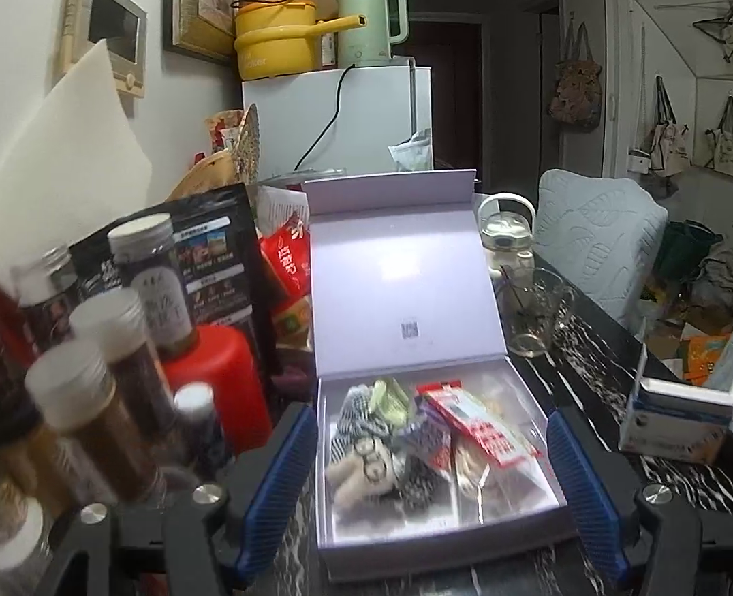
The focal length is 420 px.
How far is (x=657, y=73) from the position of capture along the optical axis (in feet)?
5.08

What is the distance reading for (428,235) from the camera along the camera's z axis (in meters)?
0.54

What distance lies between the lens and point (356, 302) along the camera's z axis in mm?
502

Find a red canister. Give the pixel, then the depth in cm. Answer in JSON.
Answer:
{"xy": [226, 379], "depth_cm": 34.6}

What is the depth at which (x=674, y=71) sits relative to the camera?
1544mm

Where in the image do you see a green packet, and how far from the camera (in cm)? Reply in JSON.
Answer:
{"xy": [387, 396], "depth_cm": 43.6}

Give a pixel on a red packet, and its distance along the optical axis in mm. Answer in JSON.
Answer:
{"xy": [485, 430], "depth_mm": 360}

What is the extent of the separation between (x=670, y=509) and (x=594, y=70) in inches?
95.42

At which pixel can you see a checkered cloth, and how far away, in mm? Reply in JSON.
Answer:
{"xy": [420, 477], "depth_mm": 354}

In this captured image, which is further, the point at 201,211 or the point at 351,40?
the point at 351,40

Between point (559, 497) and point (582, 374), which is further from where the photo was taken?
point (582, 374)

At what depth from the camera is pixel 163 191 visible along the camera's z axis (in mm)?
706

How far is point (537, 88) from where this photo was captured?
2.83m

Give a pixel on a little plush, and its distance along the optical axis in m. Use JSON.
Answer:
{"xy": [362, 464], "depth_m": 0.336}

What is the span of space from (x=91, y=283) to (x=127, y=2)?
45.2cm

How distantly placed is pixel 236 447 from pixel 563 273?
30.65 inches

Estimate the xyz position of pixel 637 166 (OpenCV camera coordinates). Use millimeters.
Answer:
(1360, -686, 1726)

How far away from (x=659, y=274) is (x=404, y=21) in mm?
1876

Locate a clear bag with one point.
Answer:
(502,481)

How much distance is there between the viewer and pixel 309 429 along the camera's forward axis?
0.398 feet

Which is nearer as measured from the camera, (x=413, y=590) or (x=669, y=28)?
(x=413, y=590)

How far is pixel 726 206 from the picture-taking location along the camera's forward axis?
1.60 m

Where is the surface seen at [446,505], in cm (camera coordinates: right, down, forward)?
(7.0, 19.5, 35.3)
